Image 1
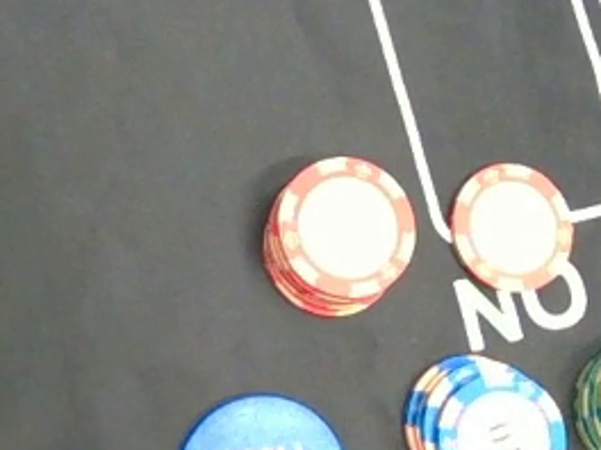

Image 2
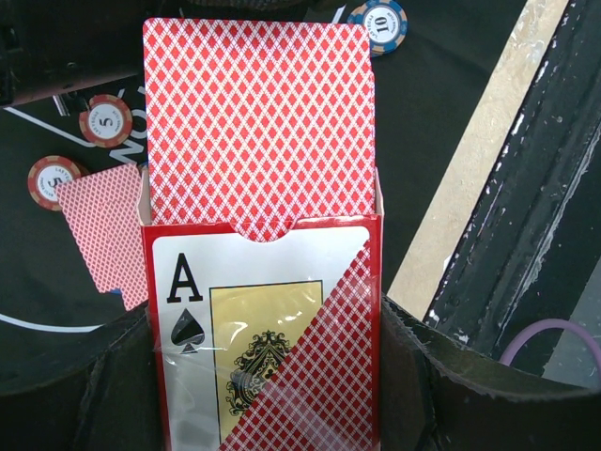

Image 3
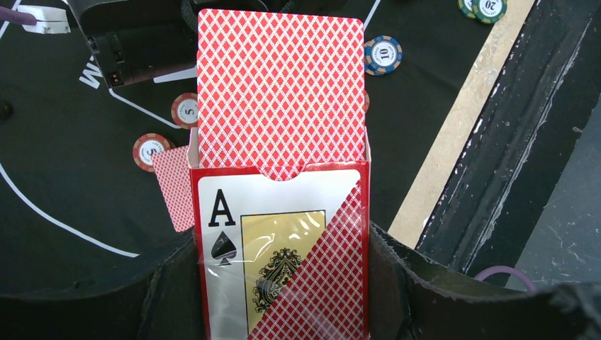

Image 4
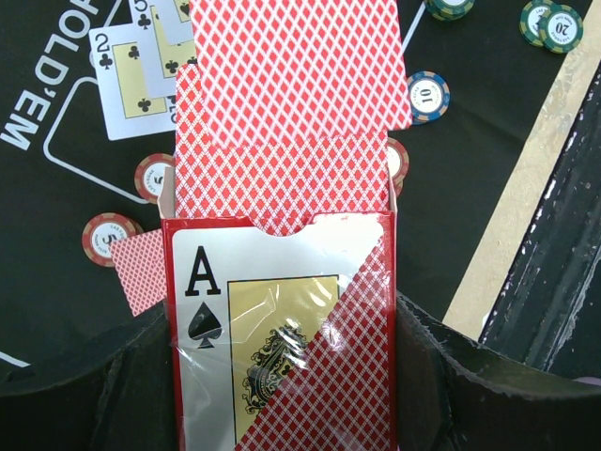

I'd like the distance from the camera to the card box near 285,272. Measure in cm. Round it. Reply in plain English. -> In camera coordinates, the card box near 285,272 has a depth of 11 centimeters.
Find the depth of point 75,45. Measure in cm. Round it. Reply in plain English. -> Seen from the camera, point 75,45 lies at a depth of 32 centimeters.
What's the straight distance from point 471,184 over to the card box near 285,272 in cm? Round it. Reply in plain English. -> The distance separating point 471,184 and the card box near 285,272 is roughly 27 centimeters.
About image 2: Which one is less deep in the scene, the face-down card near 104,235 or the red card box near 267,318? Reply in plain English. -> Between the red card box near 267,318 and the face-down card near 104,235, the nearer to the camera turns out to be the red card box.
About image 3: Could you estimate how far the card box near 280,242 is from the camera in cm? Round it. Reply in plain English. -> From the lens, the card box near 280,242 is about 11 centimeters away.
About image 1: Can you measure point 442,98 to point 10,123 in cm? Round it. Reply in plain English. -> Point 442,98 and point 10,123 sit about 13 centimeters from each other.
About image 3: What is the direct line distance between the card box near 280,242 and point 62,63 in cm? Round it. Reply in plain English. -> The distance of the card box near 280,242 from point 62,63 is about 36 centimeters.
